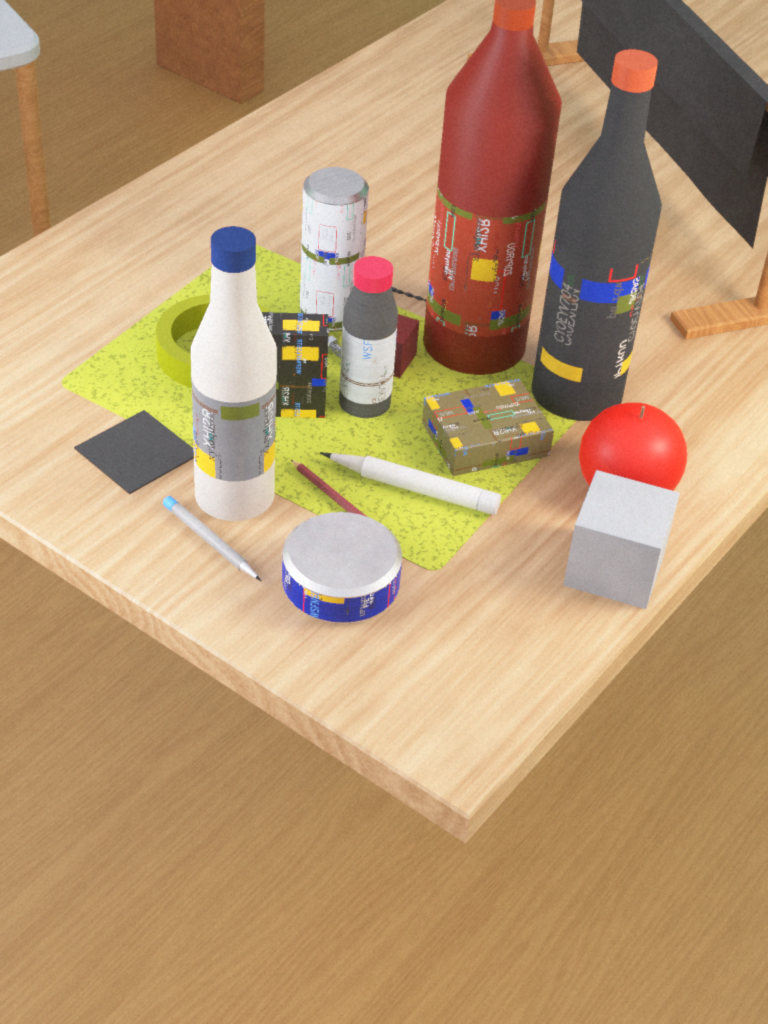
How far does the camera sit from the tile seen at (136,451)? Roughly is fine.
It's 4 feet away.
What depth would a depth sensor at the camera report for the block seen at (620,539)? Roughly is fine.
4 feet.
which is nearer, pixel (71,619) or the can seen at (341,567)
The can seen at (341,567) is closer.
